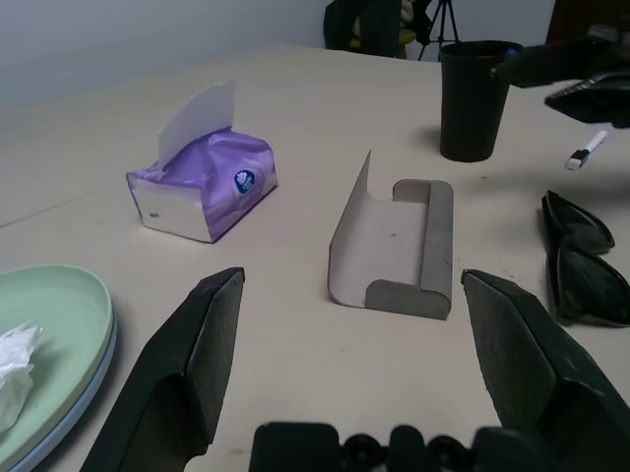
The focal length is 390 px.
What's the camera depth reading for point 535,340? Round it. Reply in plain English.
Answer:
The camera is 3 inches from point 535,340.
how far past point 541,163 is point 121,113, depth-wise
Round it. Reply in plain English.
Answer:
It's 12 inches deeper.
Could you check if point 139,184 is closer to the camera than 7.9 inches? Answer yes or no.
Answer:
No
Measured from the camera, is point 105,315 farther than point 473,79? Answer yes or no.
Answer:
No
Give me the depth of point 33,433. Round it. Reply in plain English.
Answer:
Roughly 7 inches.
